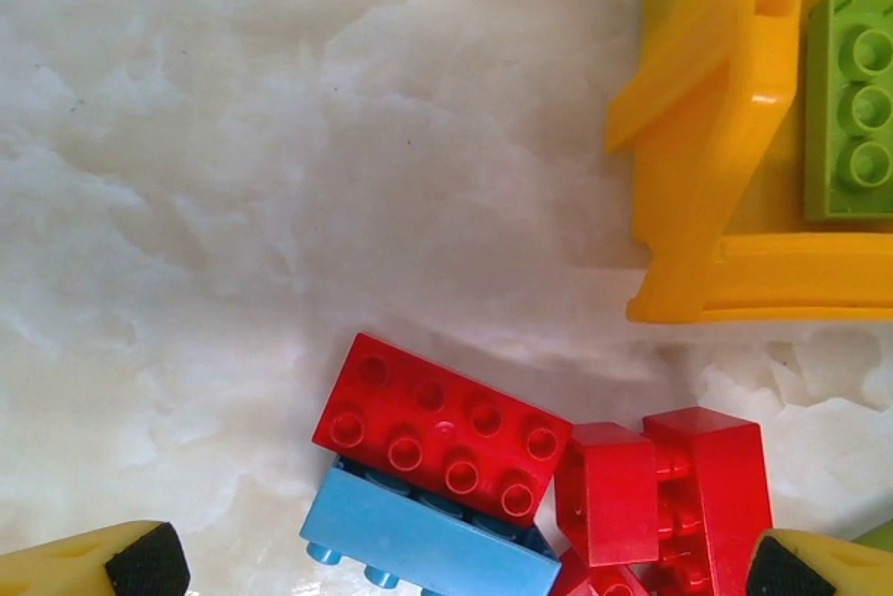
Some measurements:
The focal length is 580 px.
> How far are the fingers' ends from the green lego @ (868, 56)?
18.7 cm
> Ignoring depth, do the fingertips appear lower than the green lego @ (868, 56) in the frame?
yes
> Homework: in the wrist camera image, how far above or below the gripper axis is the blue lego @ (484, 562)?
down 4.0 cm
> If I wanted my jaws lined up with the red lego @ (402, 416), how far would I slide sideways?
left 1.6 cm
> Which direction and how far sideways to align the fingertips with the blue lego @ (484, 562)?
right 0.5 cm
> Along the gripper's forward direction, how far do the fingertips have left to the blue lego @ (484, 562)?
3.6 cm
